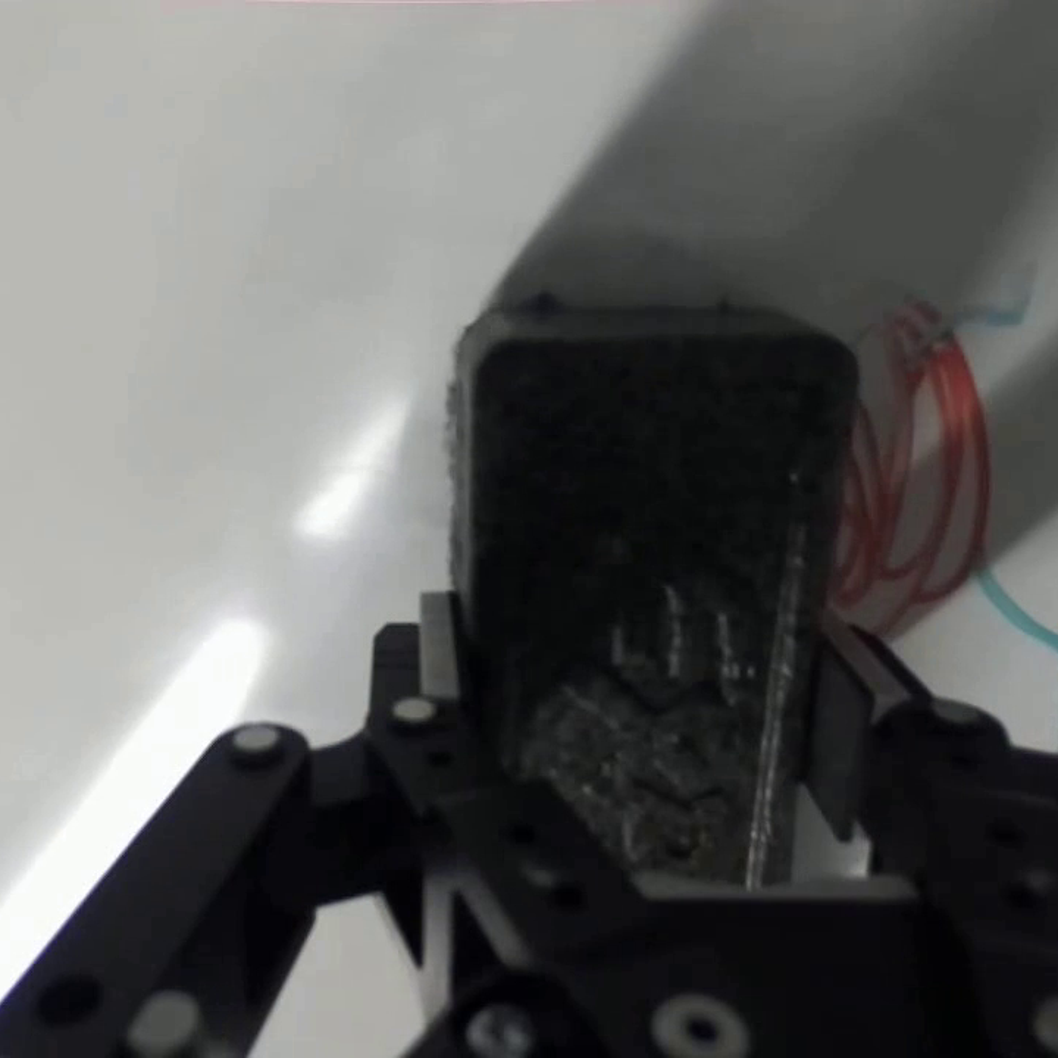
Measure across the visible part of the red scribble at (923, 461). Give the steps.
True size: about 4.9 cm
Endpoints: (900, 624), (943, 320)
Apparent size = sqrt((943 - 900)^2 + (624 - 320)^2) = 307 px
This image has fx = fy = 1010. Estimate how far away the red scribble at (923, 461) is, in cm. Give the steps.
Distance from the camera = focal length * true size / apparent size = 1010 * 4.9 / 307 = 16.1 cm
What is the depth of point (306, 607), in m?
0.18
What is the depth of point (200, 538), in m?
0.18
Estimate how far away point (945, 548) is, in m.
0.16
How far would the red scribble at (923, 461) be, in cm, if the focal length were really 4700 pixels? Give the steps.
Distance from the camera = focal length * true size / apparent size = 4700 * 4.9 / 307 = 75.0 cm
